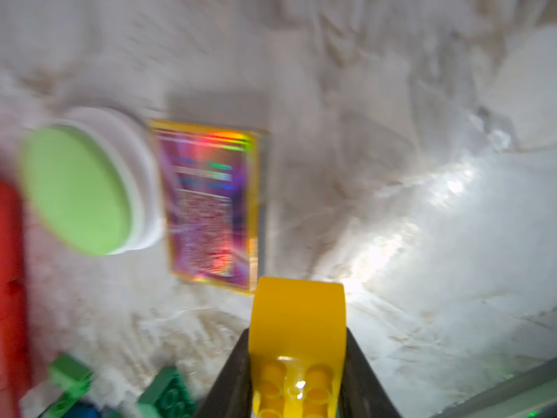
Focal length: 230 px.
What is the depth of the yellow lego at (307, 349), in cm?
7.4
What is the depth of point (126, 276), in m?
0.192
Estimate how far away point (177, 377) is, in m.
0.217
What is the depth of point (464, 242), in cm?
11.6
